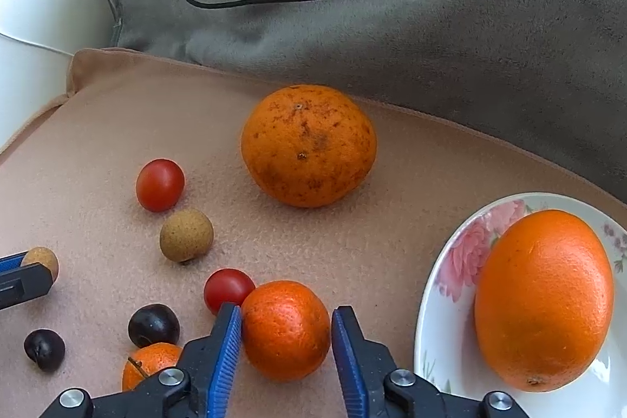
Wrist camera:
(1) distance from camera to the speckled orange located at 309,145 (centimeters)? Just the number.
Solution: 15.6
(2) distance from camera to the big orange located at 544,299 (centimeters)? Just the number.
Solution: 8.5
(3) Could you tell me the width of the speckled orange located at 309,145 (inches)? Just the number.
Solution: 2.6
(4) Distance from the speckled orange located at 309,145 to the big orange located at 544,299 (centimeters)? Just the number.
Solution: 12.1
